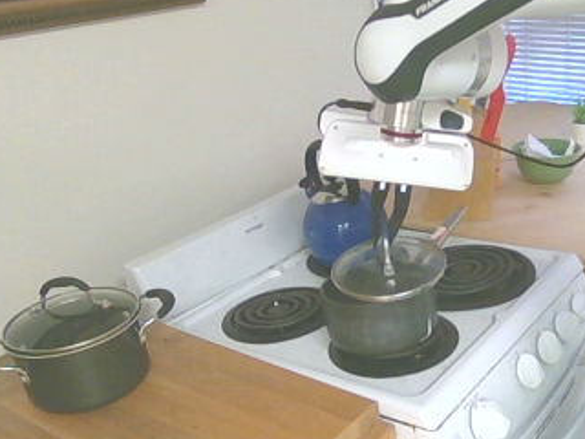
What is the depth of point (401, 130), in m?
0.895
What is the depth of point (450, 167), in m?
0.941
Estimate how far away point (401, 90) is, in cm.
75.5
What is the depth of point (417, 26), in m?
0.718
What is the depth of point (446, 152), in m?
0.936
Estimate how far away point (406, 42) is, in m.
0.728
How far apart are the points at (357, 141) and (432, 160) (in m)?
0.098
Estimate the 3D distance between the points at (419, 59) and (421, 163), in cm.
22.7
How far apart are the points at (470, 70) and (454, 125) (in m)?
0.123
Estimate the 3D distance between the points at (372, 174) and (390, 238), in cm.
9.5
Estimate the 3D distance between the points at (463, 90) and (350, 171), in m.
0.202
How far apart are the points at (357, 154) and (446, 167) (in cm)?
11.6
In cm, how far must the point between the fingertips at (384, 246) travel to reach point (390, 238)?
2.0
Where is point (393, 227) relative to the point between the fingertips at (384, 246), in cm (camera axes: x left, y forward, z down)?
-1.2, -2.2, -2.4
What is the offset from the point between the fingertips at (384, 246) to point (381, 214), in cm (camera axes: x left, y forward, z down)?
0.5, -2.9, -4.1
